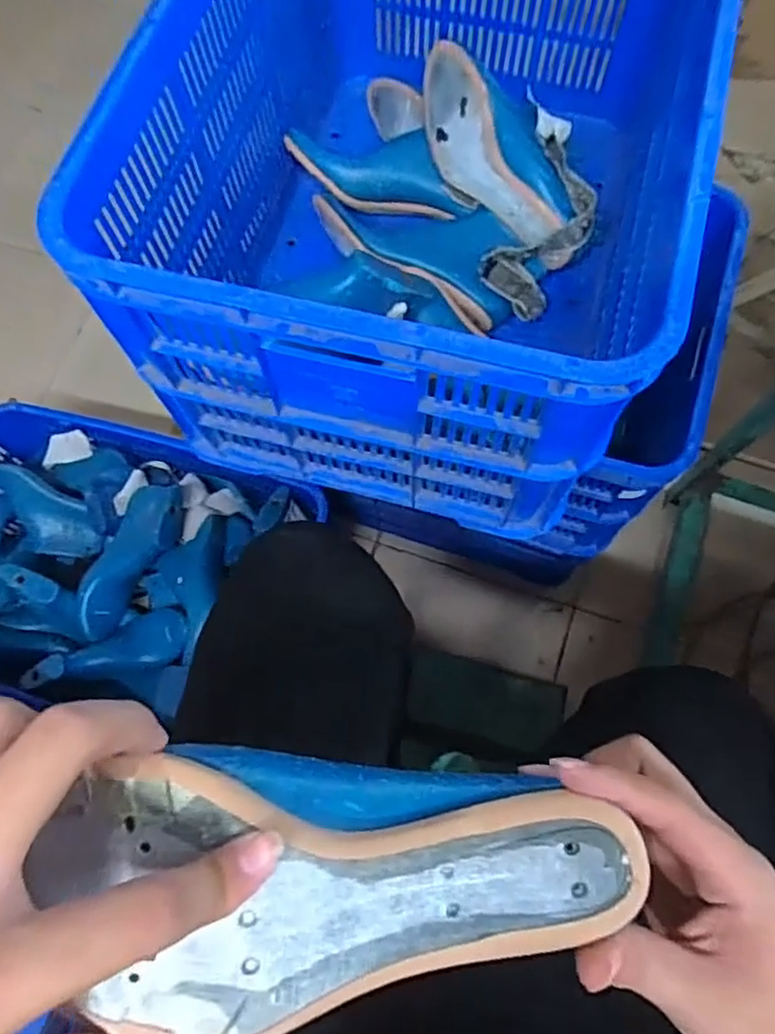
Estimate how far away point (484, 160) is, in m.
0.664
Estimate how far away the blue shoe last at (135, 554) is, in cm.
101.2
